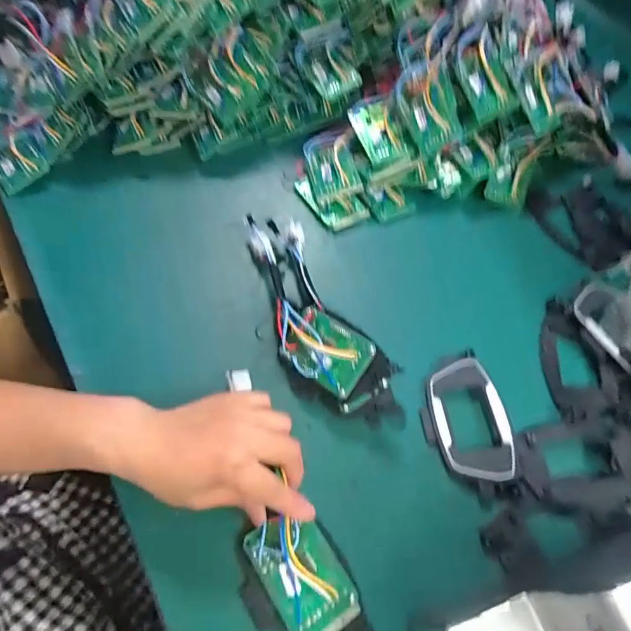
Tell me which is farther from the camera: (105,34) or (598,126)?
(598,126)

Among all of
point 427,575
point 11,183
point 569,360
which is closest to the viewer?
point 427,575

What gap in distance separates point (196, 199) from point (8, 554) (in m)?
0.363

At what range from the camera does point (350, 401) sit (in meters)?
0.366

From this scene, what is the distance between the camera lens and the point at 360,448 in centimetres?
35.6

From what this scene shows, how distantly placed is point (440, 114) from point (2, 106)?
496 millimetres

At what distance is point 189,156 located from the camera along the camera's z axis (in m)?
0.524

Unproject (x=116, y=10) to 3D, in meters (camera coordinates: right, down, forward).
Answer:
(-0.215, -0.329, 0.492)

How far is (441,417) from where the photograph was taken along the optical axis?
14.93 inches

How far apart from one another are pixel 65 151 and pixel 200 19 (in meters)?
0.202

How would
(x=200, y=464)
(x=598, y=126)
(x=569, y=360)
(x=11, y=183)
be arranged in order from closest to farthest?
(x=200, y=464)
(x=569, y=360)
(x=11, y=183)
(x=598, y=126)

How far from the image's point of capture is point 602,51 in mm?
614

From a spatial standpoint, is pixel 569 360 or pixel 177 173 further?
pixel 177 173

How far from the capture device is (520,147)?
52.1cm

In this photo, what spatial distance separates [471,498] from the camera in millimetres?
354

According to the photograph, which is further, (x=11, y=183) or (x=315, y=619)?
(x=11, y=183)

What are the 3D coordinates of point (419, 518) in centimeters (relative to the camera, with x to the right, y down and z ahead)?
(8.0, 15.6, 35.1)

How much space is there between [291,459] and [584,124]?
0.528 meters

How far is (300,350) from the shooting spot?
15.03 inches

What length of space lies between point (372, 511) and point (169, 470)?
0.160 meters

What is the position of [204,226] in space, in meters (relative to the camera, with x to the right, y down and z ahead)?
(-0.123, -0.098, 0.505)

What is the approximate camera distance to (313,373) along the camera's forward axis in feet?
1.225

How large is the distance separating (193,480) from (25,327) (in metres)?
0.324
